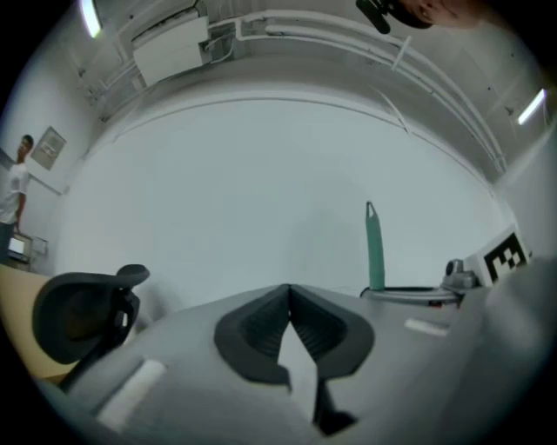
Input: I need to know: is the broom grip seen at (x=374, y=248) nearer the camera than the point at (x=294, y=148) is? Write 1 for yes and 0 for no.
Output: 1
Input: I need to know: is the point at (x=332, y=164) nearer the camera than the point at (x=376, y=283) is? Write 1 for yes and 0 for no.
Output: 0
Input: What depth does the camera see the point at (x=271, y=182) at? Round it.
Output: Approximately 40 cm
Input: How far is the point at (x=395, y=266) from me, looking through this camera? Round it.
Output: Approximately 33 cm
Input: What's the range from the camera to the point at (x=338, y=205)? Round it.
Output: Approximately 39 cm
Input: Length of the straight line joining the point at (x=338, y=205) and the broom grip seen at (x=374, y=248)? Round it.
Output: Approximately 26 cm
